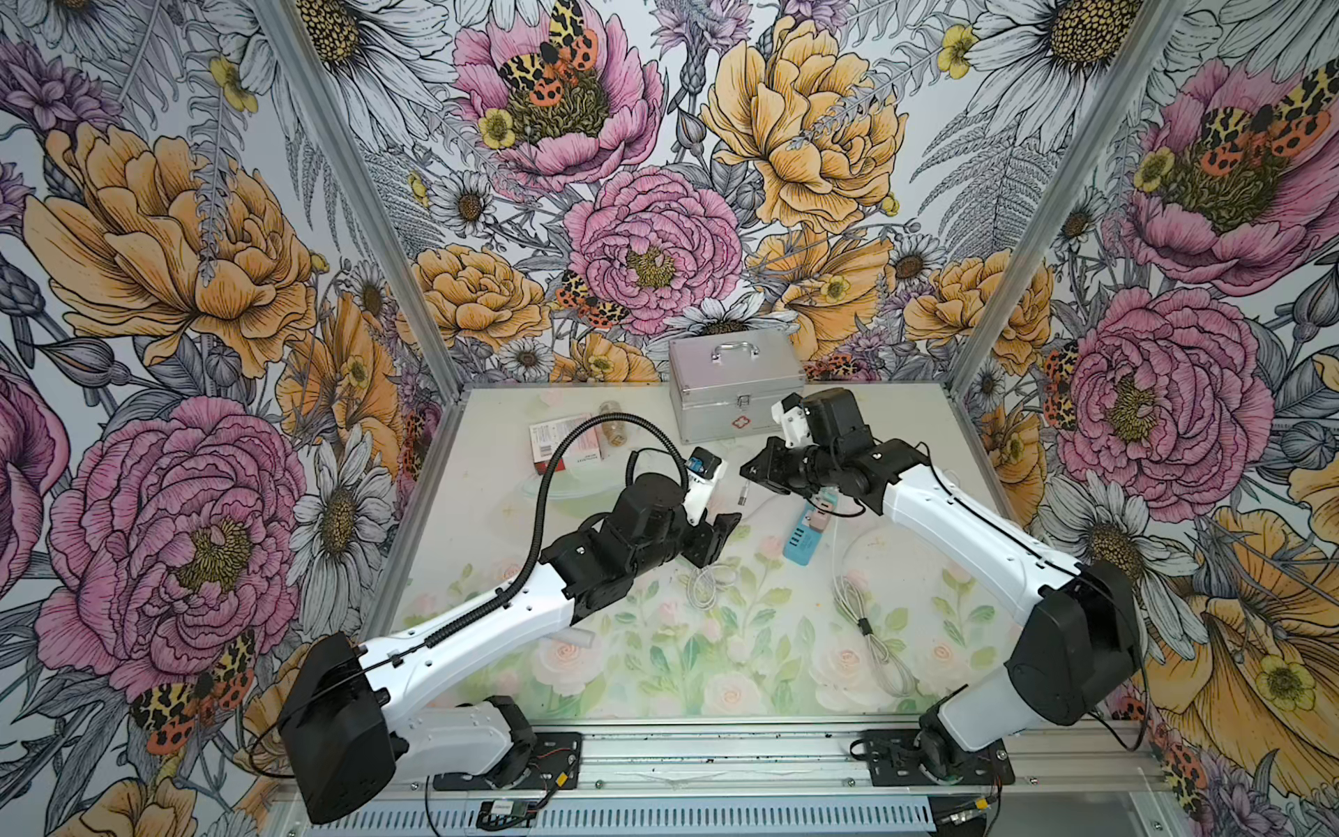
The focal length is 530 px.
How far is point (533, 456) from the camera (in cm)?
105.8
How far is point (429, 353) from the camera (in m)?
1.172
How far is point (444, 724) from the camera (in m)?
0.553
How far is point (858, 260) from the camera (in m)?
1.026
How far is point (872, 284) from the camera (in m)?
1.070
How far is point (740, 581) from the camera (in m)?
0.934
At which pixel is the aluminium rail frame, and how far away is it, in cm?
(687, 782), 74.3 cm
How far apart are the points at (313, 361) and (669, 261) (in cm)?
62.1
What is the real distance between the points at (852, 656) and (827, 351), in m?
0.656
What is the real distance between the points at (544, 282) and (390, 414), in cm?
39.3
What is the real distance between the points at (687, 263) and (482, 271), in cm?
40.5
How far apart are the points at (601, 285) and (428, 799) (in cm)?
89.3
